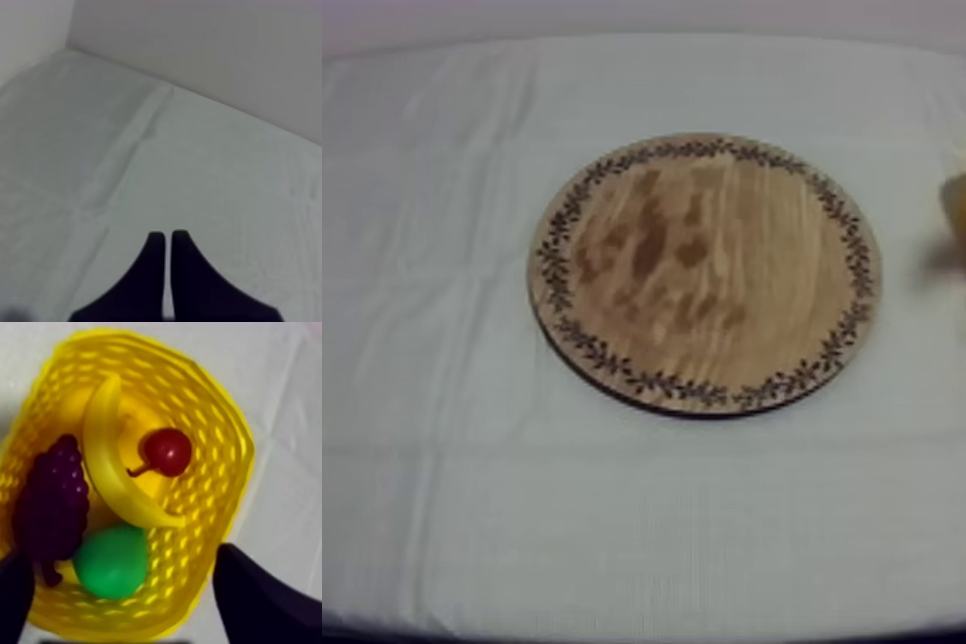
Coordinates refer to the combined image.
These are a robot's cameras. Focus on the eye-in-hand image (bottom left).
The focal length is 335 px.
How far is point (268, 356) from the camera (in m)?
0.38
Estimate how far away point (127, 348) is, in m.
0.23
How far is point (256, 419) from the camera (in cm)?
37.6
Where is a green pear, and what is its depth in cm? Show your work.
Location: (112, 559)
Endpoints: (73, 561), (147, 561)
Apparent size = 147 - 73 = 74 px
True size ≈ 6.4 cm
Distance from the camera = focal length × true size / apparent size = 335 × 6.4 / 74 = 29.0 cm
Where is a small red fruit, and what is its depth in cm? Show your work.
Location: (168, 450)
Endpoints: (139, 452), (191, 452)
Apparent size = 191 - 139 = 52 px
True size ≈ 5.0 cm
Distance from the camera = focal length × true size / apparent size = 335 × 5.0 / 52 = 32.2 cm
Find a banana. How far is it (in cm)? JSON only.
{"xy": [110, 459], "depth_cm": 28.8}
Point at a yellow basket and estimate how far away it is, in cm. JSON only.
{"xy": [235, 433], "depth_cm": 26.5}
